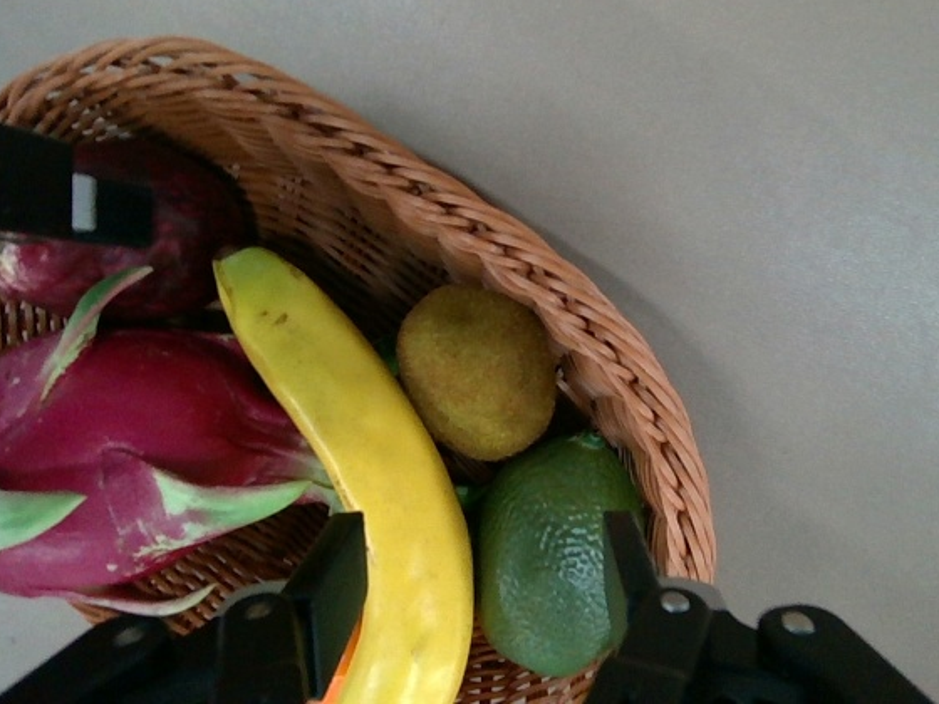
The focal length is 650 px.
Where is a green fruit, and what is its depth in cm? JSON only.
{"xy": [542, 602], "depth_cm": 20.9}
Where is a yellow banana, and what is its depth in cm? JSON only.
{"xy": [317, 364], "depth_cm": 21.7}
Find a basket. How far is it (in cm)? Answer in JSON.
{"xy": [344, 200], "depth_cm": 27.2}
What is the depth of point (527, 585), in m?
0.210
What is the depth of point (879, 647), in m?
0.268
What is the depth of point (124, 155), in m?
0.234
